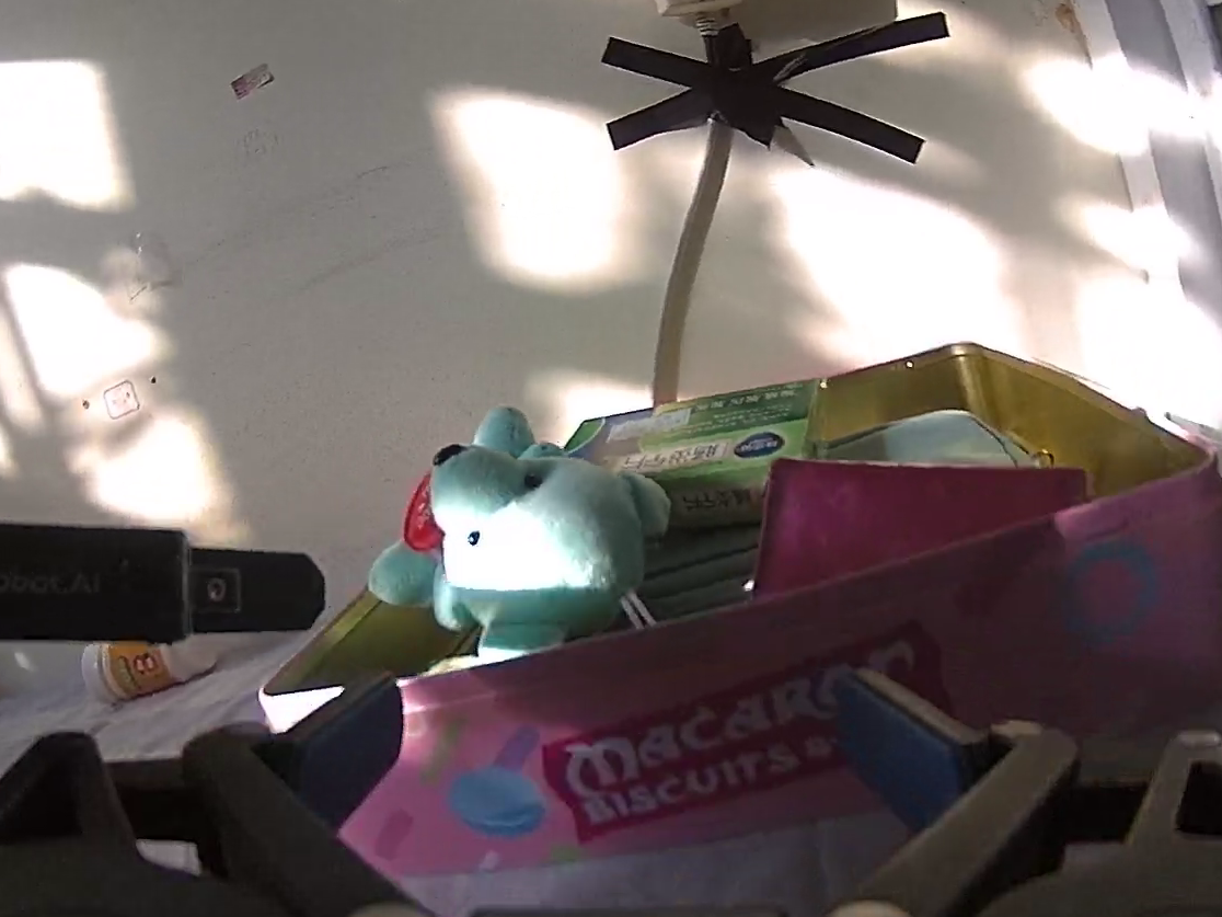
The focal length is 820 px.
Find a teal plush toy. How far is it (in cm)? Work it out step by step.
Location: (540, 535)
Edges: (476, 626), (572, 458)
Span in the image = √((572 - 476)² + (626 - 458)²) = 193 px
Actual span ≈ 7.0 cm
Depth = focal length × actual span / span in the image = 820 × 7.0 / 193 = 29.7 cm
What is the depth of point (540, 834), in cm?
23.2
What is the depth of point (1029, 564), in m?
0.186
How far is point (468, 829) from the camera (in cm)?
23.5
